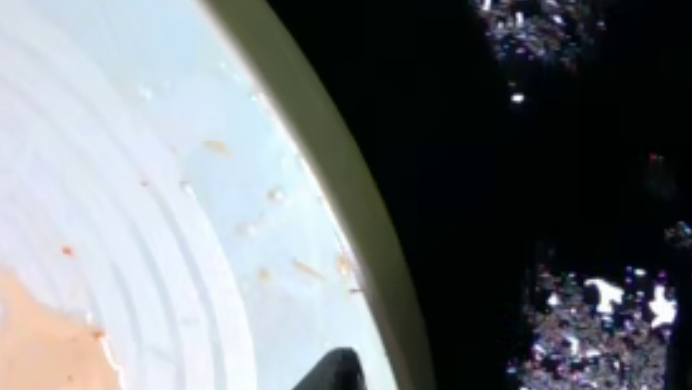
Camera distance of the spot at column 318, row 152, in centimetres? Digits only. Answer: 9.6
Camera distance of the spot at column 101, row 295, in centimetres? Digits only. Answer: 12.6
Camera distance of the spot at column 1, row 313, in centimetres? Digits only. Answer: 13.9
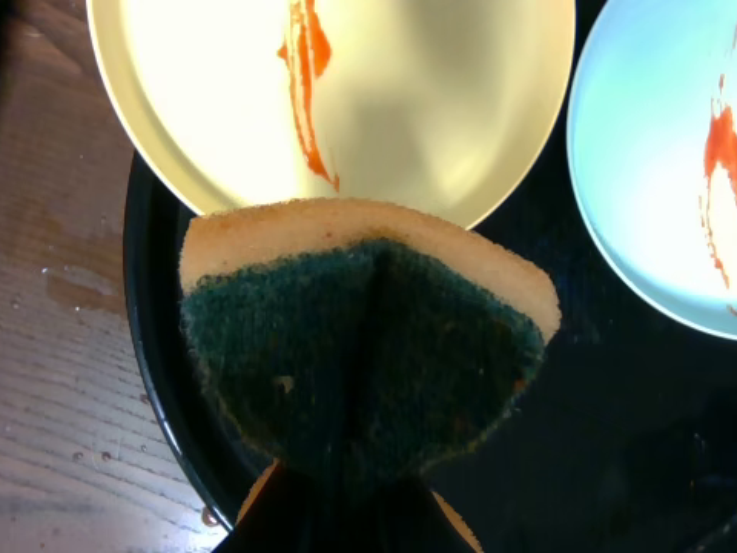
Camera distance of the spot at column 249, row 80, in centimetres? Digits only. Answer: 19.4
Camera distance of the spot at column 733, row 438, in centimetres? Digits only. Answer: 24.9
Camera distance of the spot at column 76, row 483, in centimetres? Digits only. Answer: 21.4
